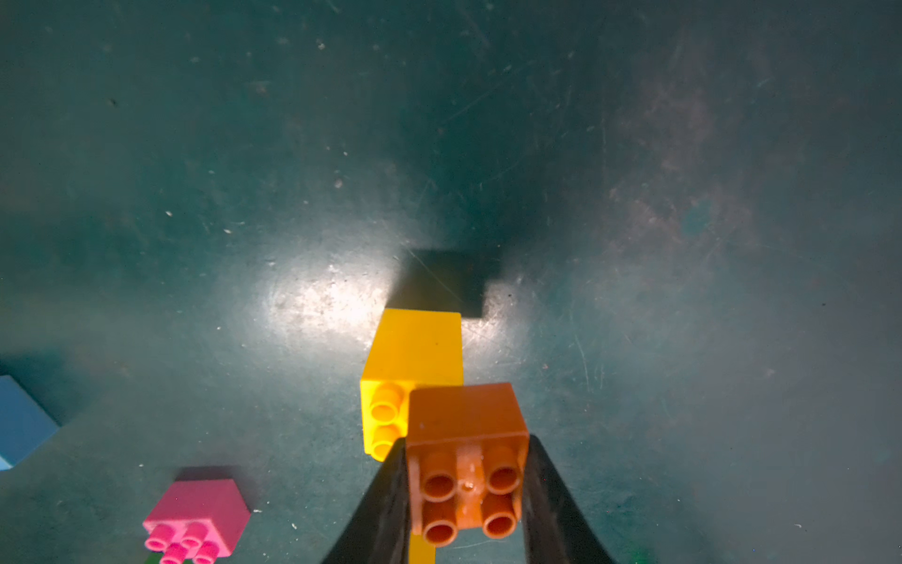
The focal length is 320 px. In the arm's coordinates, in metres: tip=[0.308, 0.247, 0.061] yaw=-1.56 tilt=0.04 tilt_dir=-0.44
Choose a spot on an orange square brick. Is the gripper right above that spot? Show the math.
Orange square brick: at (468, 435)
Going straight down, the gripper lands at: (457, 458)
Gap right in the image ≈ 0.002 m
Gap up in the image ≈ 0.024 m
Image right, in the arm's axes = (cos(yaw), sin(yaw)) = (cos(-1.56), sin(-1.56)) = (0.011, -1.000)
Image up, in the arm's axes = (-sin(yaw), cos(yaw)) = (1.000, 0.011)
Move = gap right × image right + gap up × image up = 0.002 × (0.011, -1.000) + 0.024 × (1.000, 0.011) = (0.024, -0.002) m
New position = tip + move = (0.308, 0.247) + (0.024, -0.002) = (0.332, 0.245) m
Length of the move = √(0.024² + (-0.002)²) = 0.024 m
Lined up (within 0.02 m)? 0.024 ≥ 0.02, so no
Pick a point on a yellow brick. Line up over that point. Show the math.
Yellow brick: at (415, 359)
Going straight down, the gripper lands at: (457, 458)
Gap right in the image ≈ -0.014 m
Gap up in the image ≈ 0.020 m
Image right, in the arm's axes = (cos(yaw), sin(yaw)) = (cos(-1.56), sin(-1.56)) = (0.011, -1.000)
Image up, in the arm's axes = (-sin(yaw), cos(yaw)) = (1.000, 0.011)
Move = gap right × image right + gap up × image up = -0.014 × (0.011, -1.000) + 0.020 × (1.000, 0.011) = (0.020, 0.014) m
New position = tip + move = (0.308, 0.247) + (0.020, 0.014) = (0.328, 0.261) m
Length of the move = √(0.020² + 0.014²) = 0.024 m
Lined up before the move (within 0.02 m)? 0.024 ≥ 0.02, so no
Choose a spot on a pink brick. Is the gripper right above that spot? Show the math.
Pink brick: at (195, 523)
Going straight down, the gripper lands at: (457, 458)
Gap right in the image ≈ -0.127 m
Gap up in the image ≈ -0.080 m
Image right, in the arm's axes = (cos(yaw), sin(yaw)) = (cos(-1.56), sin(-1.56)) = (0.011, -1.000)
Image up, in the arm's axes = (-sin(yaw), cos(yaw)) = (1.000, 0.011)
Move = gap right × image right + gap up × image up = -0.127 × (0.011, -1.000) + (-0.080) × (1.000, 0.011) = (-0.081, 0.126) m
New position = tip + move = (0.308, 0.247) + (-0.081, 0.126) = (0.227, 0.373) m
Length of the move = √((-0.081)² + 0.126²) = 0.150 m
Lined up (within 0.02 m)? 0.150 ≥ 0.02, so no
